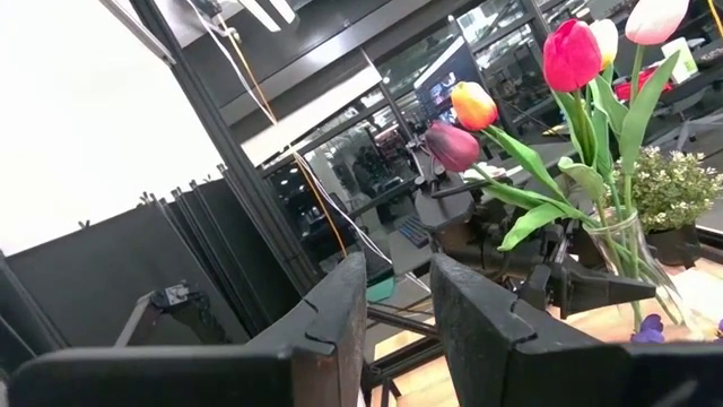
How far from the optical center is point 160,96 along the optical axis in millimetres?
3091

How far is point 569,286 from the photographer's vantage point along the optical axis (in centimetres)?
33.2

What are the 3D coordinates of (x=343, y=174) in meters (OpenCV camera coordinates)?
(-0.251, -0.304, 3.742)

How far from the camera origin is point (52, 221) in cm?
209.6

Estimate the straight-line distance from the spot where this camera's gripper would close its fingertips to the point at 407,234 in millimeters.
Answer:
1509

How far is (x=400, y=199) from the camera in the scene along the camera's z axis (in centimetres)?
370.4

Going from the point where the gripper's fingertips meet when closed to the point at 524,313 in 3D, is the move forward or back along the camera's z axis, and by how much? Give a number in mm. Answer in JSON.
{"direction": "back", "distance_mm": 40}

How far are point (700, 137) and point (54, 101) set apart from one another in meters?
5.093

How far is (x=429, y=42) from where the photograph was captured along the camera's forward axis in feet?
11.528

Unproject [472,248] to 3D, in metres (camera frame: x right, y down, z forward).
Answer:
(0.111, 0.047, 0.391)

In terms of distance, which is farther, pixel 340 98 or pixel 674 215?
pixel 340 98

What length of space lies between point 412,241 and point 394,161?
7.503 ft

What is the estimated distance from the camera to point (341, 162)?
3.723 m

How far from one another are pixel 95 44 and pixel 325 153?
204.7 cm

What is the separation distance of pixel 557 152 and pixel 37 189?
274.7 cm

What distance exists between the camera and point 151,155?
9.126ft

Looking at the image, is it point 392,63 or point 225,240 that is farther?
point 392,63

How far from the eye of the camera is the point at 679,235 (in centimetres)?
63.7

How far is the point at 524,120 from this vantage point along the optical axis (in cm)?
360.2

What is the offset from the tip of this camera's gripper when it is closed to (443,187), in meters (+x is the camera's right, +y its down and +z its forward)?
(0.069, -0.037, 0.280)

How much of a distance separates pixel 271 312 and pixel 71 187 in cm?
160.9

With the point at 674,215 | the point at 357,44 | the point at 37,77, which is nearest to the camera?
the point at 674,215

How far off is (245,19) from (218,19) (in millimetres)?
249

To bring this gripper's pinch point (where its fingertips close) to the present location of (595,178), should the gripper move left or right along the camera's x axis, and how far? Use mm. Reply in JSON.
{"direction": "right", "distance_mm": 184}

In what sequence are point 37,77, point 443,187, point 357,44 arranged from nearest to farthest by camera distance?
point 443,187, point 37,77, point 357,44

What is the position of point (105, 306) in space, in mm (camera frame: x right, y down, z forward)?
(-1494, 581, 2050)

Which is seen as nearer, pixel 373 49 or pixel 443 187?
pixel 443 187
